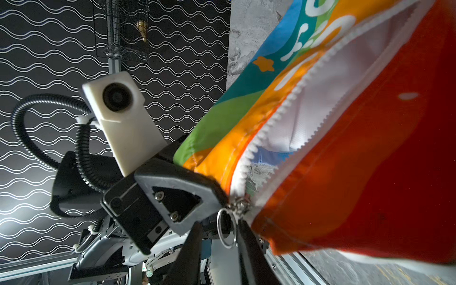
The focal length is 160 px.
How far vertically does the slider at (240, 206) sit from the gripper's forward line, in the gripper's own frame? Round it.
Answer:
0.02 m up.
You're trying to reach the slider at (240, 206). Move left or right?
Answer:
Right.
